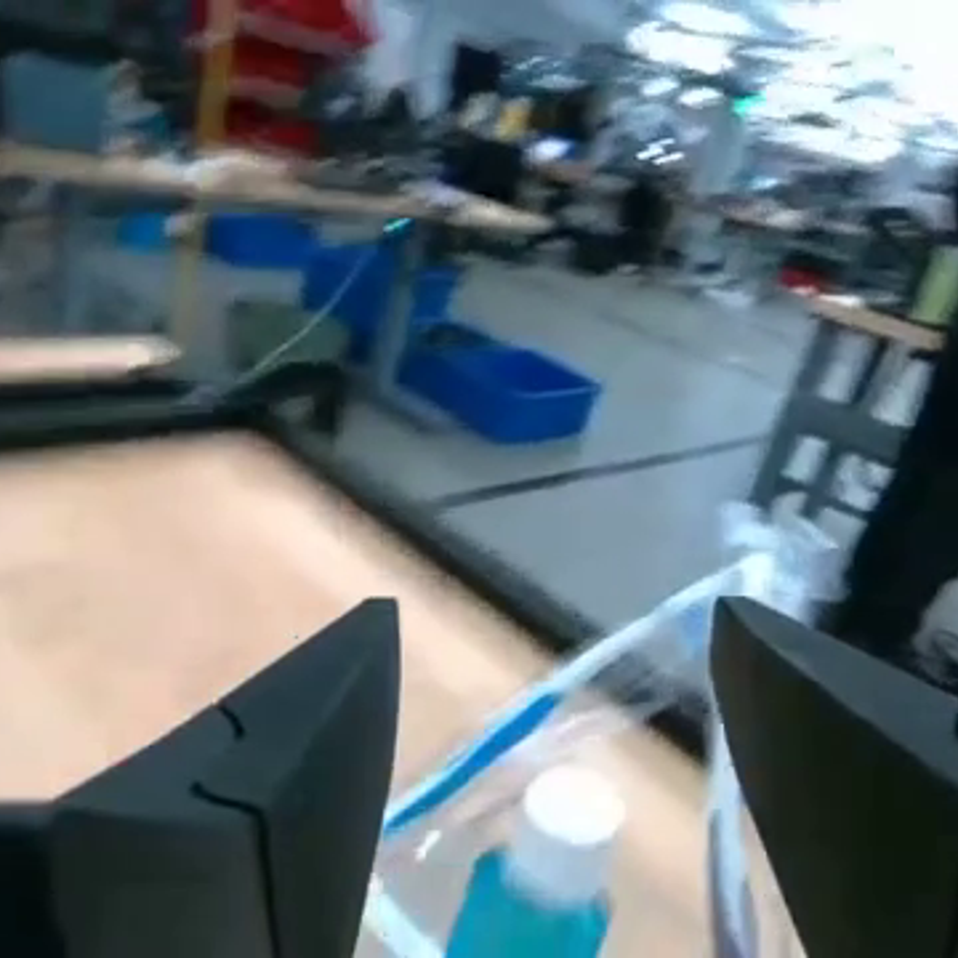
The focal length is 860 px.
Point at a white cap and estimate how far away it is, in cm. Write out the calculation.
Position in the image: (570, 802)
Endpoints: (548, 900), (583, 769)
Span in pixels = √((583 - 548)² + (900 - 769)²) = 136 px
True span ≈ 3.2 cm
Depth = focal length · true span / span in pixels = 860 · 3.2 / 136 = 20.2 cm
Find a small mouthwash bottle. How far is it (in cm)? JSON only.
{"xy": [536, 903], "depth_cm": 19.7}
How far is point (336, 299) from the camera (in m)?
3.137
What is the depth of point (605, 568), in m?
2.446
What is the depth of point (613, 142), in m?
5.603
